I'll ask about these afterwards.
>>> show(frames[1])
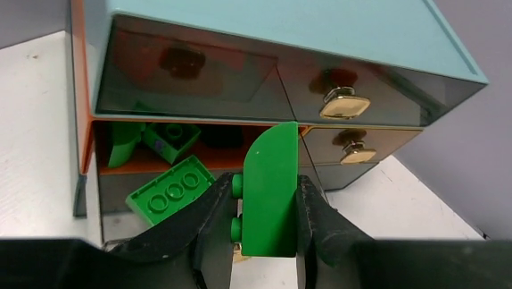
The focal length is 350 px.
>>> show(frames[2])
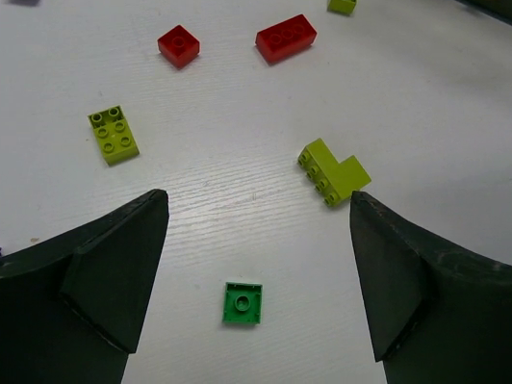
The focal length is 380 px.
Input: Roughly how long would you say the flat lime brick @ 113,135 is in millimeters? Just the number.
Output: 53
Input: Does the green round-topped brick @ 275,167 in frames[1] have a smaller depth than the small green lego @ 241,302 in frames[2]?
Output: Yes.
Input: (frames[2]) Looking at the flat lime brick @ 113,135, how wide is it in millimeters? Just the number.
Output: 31
